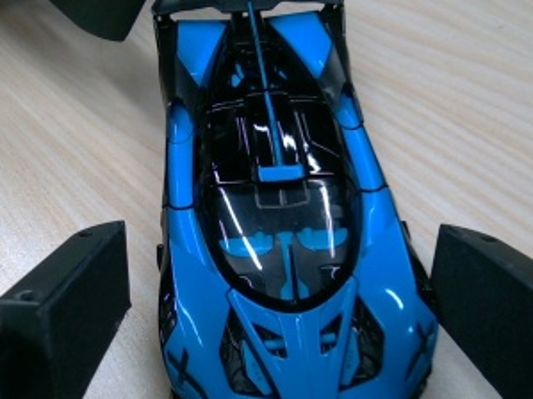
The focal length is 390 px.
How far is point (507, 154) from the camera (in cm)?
14.4
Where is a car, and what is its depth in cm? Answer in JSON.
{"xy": [300, 323], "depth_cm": 9.1}
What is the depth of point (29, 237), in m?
0.13
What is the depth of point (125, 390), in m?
0.10
